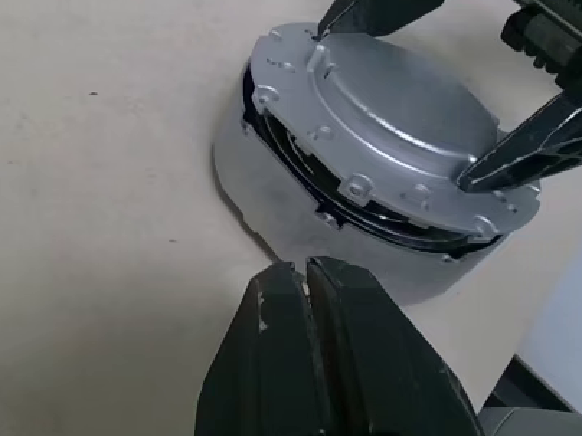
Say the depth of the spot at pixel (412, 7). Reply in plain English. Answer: 18.4 cm.
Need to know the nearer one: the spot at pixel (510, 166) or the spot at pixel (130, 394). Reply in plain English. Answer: The spot at pixel (130, 394) is nearer the lens.
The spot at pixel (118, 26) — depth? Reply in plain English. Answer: It's 18.0 cm away.
